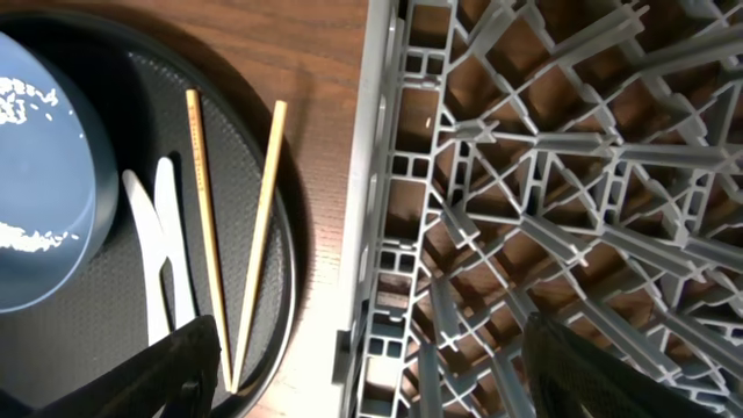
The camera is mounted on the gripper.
Input: In the frame, is the dark-blue round bowl located at (58,163) right or left of the jaws?
A. right
B. left
Output: B
Input: The small black tray located at (76,334) remains still. In the picture, must the grey rack located at (705,161) travel down or up to get to it?
A. down
B. up
Output: A
Input: Can you say whether the gripper must move left to come in line with the grey rack located at (705,161), which is not moving?
A. Yes
B. No
Output: B
Input: if the small black tray located at (76,334) stays where it is, does the gripper have to go left to line up with it?
A. Yes
B. No
Output: A
Input: From what you can see on screen, is the small black tray located at (76,334) up or down from the dark-blue round bowl located at (58,163)?
A. up
B. down
Output: B
Input: Will the fingertips stop short of the dark-blue round bowl located at (58,163) if the gripper is pushed forward 400 millimetres?
A. Yes
B. No
Output: B
